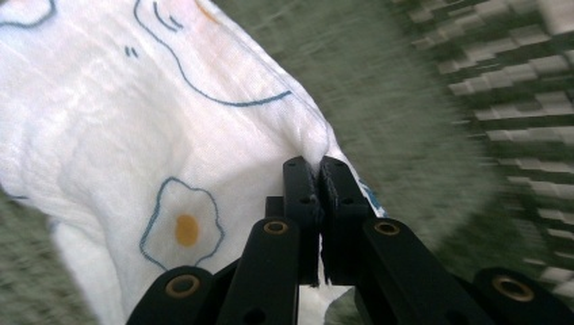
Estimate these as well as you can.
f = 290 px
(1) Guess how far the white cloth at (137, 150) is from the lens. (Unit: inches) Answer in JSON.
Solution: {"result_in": 4.5}
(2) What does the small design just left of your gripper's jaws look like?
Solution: It looks like a fried egg, with a wavy blue outline around a yellow-orange spot.
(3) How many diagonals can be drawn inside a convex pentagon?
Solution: A convex pentagon has five diagonals.
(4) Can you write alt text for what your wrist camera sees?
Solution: A black gripper pinches a piece of white printed fabric above a green surface, with a blurred woven-looking object at the right.
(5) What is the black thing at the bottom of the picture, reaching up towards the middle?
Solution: My gripper's jaws
